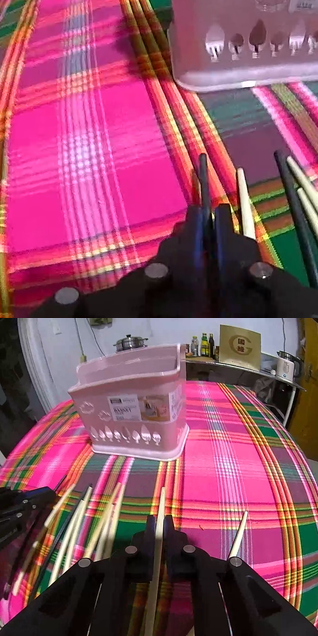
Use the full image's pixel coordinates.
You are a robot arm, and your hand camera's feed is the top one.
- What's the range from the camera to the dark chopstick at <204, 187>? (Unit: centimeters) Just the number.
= 14.4
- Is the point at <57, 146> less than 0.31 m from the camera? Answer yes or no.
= yes
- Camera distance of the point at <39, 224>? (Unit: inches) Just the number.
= 5.9
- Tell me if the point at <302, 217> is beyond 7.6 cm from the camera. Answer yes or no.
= yes
